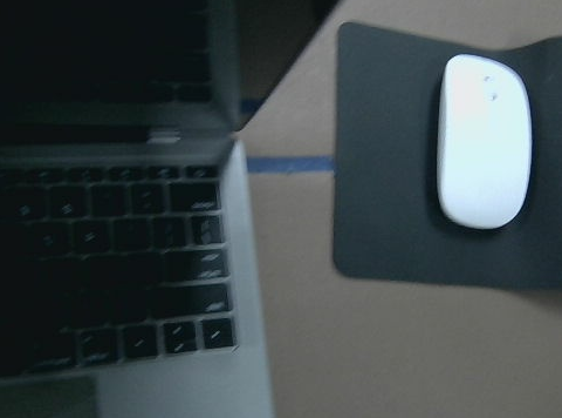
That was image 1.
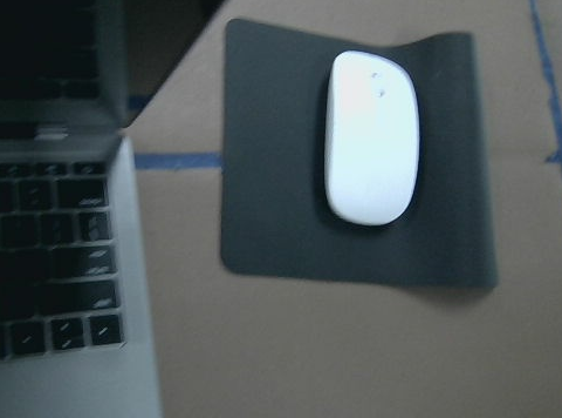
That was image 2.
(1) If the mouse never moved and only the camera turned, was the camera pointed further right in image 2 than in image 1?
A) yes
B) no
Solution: A) yes
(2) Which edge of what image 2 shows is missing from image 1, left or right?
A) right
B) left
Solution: A) right
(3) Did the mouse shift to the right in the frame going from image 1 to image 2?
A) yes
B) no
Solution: B) no
